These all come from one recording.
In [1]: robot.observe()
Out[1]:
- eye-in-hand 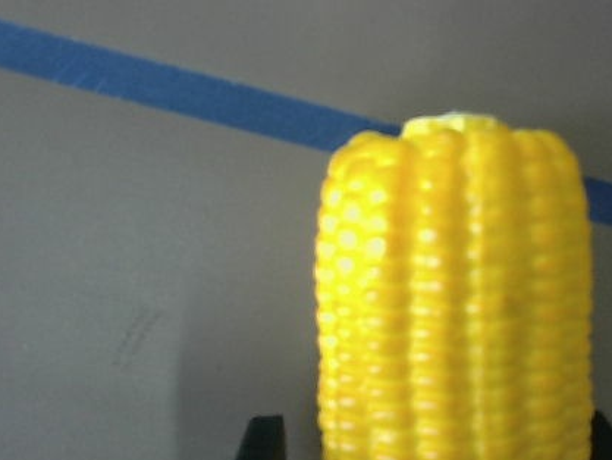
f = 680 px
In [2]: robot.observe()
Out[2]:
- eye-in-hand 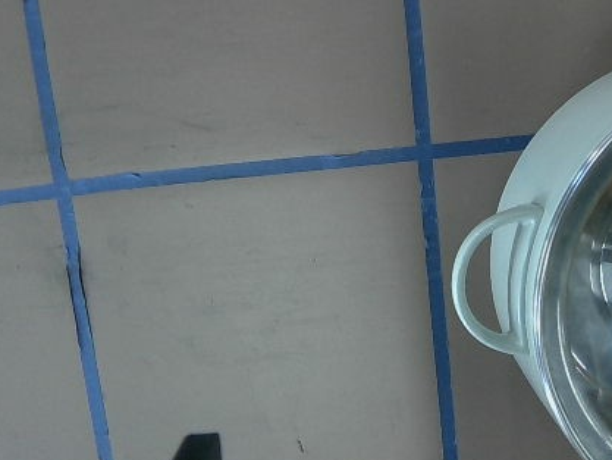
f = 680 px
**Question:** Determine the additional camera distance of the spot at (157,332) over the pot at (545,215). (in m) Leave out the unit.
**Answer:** 0.163

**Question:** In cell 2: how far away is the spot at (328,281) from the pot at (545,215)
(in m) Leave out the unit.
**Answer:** 0.178

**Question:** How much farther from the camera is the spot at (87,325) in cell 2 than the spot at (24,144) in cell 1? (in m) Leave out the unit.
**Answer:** 0.332

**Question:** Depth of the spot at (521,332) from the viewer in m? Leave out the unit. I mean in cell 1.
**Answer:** 0.114

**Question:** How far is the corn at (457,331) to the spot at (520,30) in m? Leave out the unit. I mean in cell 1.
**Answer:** 0.076

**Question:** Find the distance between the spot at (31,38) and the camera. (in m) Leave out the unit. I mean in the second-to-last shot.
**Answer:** 0.149

